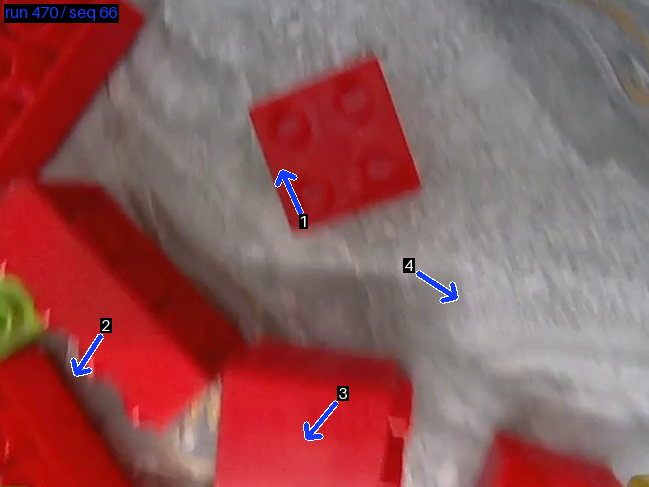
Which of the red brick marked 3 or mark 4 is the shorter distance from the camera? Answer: red brick marked 3
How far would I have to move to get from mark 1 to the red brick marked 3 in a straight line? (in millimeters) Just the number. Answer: 60
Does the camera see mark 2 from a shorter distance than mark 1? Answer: No
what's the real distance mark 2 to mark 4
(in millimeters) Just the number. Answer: 110
